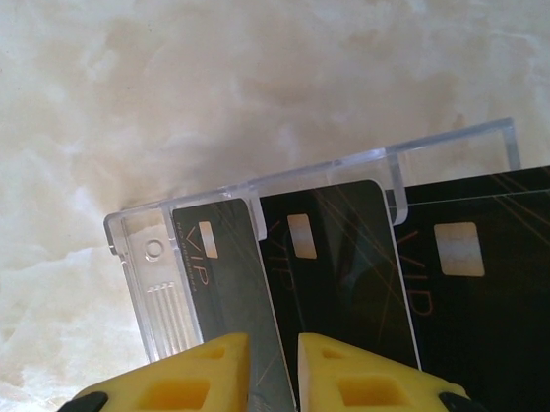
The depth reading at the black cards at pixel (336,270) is 8.9 centimetres.
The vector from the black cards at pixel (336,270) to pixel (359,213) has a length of 1.6 centimetres.
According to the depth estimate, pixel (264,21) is 15.9 centimetres from the camera.
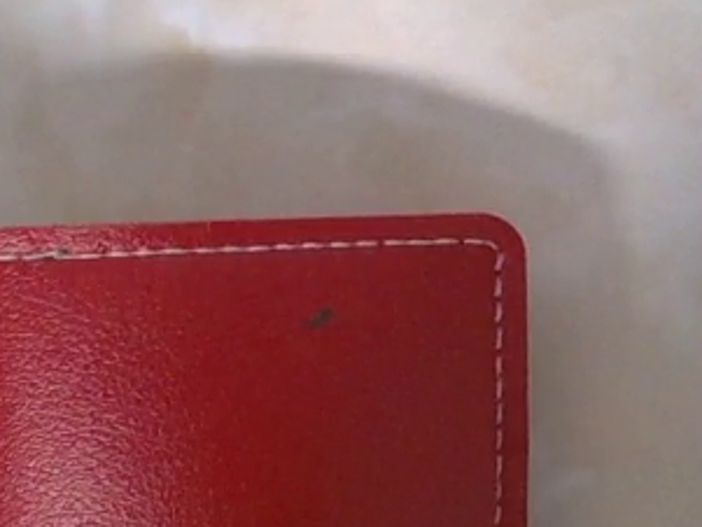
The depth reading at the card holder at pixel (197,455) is 9.5 centimetres.
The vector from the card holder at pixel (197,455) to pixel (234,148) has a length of 5.5 centimetres.
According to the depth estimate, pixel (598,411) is 11.8 centimetres from the camera.
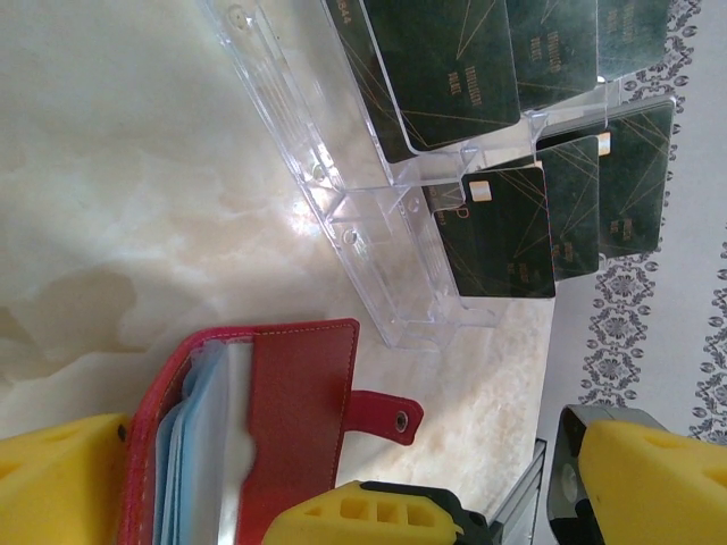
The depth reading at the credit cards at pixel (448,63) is 15.5 centimetres.
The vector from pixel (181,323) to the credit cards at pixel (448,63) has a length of 12.7 centimetres.
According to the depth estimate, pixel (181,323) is 14.6 centimetres from the camera.
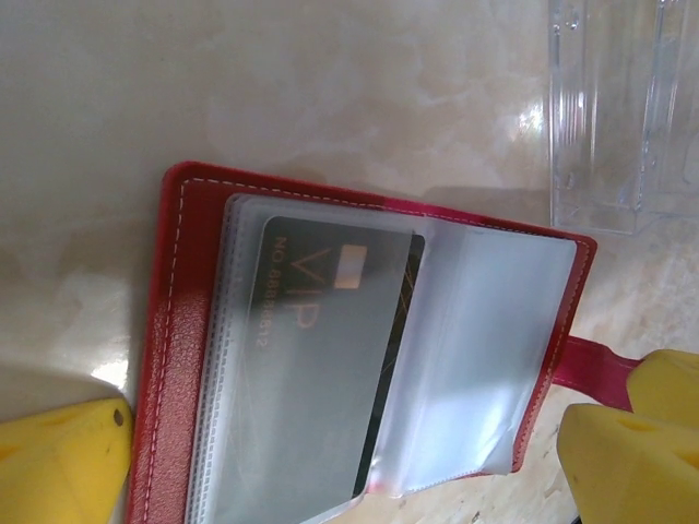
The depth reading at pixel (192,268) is 8.4 centimetres.
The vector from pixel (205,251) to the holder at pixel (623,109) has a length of 20.8 centimetres.
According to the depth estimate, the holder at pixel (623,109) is 20.0 centimetres from the camera.
